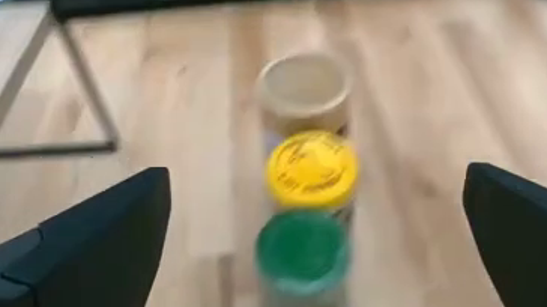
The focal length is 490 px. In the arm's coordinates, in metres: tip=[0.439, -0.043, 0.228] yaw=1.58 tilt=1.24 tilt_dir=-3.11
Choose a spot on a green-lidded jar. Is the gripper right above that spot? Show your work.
Green-lidded jar: at (304, 267)
Where the gripper would land: below the picture
Gap right in the picture ≈ -0.005 m
Gap up in the picture ≈ 0.052 m
Picture right, in the arm's axes = (cos(yaw), sin(yaw)) = (cos(1.58), sin(1.58)) = (-0.009, 1.000)
Picture up, in the arm's axes = (-sin(yaw), cos(yaw)) = (-1.000, -0.009)
Move = gap right · picture right + gap up · picture up = -0.005 · (-0.009, 1.000) + 0.052 · (-1.000, -0.009) = (-0.052, -0.005) m
Goal = tip + move = (0.439, -0.043) + (-0.052, -0.005) = (0.387, -0.048) m
Length of the move = √((-0.052)² + (-0.005)²) = 0.052 m
Lined up (within 0.02 m)? 0.052 ≥ 0.02, so no
